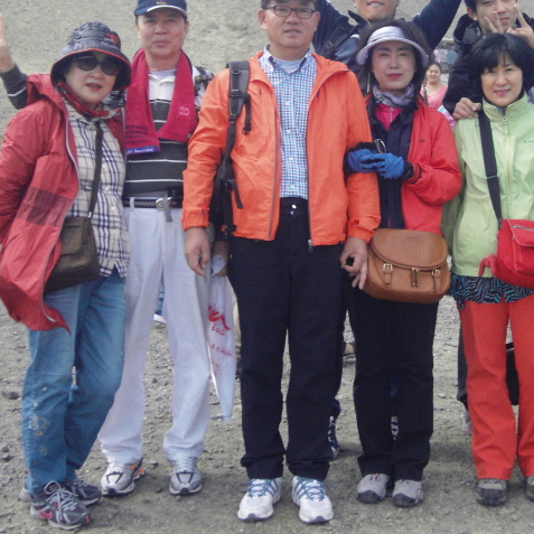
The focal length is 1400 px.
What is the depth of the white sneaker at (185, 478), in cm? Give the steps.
Opposite edges: (185, 457), (185, 495)
Real span parallel to the image plane: about 13.0 cm
Apparent span = 495 - 457 = 38 px
Depth = focal length * real span / apparent span = 1400 * 13.0 / 38 = 478.9 cm
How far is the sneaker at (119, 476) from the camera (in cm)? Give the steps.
Opposite edges: (102, 476), (142, 476)
Real span parallel to the image plane: about 14.0 cm
Apparent span = 142 - 102 = 40 px
Depth = focal length * real span / apparent span = 1400 * 14.0 / 40 = 490.0 cm
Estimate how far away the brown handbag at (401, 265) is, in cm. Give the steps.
Opposite edges: (367, 265), (448, 266)
Real span parallel to the image plane: about 26.0 cm
Apparent span = sqrt((448 - 367)^2 + (266 - 265)^2) = 81 px
Depth = focal length * real span / apparent span = 1400 * 26.0 / 81 = 449.4 cm
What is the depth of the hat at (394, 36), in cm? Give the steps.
Opposite edges: (356, 54), (429, 58)
Real span parallel to the image plane: about 24.2 cm
Apparent span = sqrt((429 - 356)^2 + (58 - 54)^2) = 73 px
Depth = focal length * real span / apparent span = 1400 * 24.2 / 73 = 464.1 cm
